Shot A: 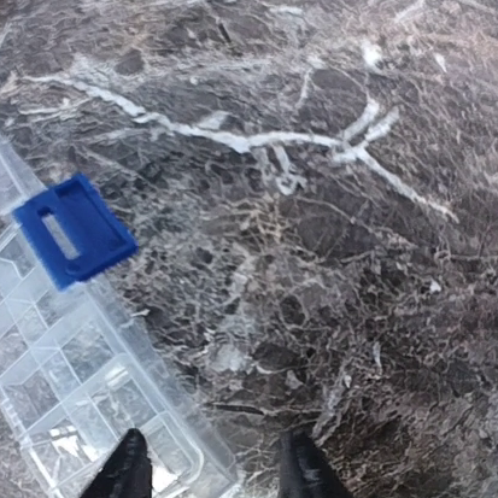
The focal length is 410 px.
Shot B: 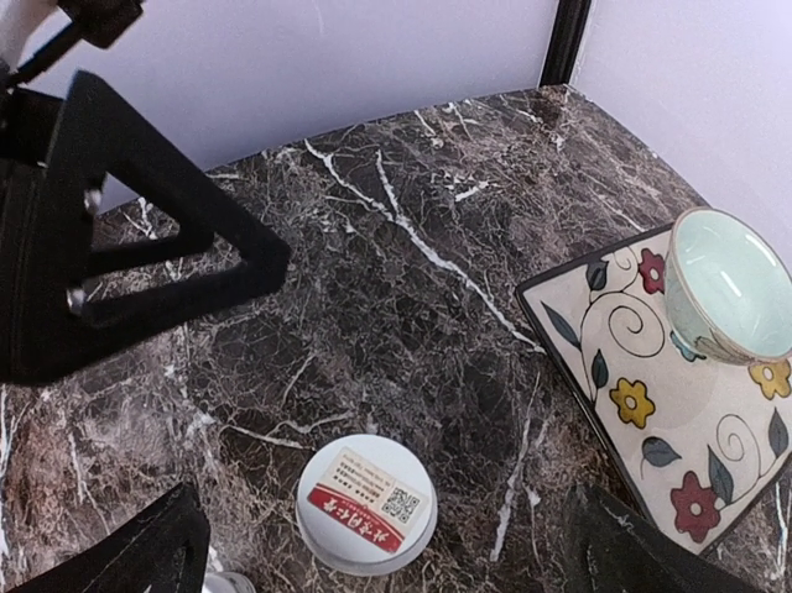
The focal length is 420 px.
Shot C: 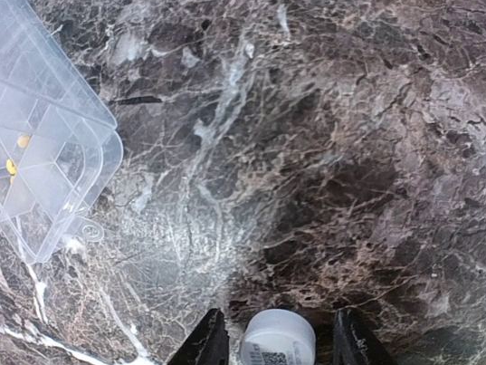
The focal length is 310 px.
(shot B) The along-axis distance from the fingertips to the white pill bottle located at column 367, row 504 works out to 1.3 cm.
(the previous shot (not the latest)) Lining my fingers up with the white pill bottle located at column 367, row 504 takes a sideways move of 0.5 cm to the left.
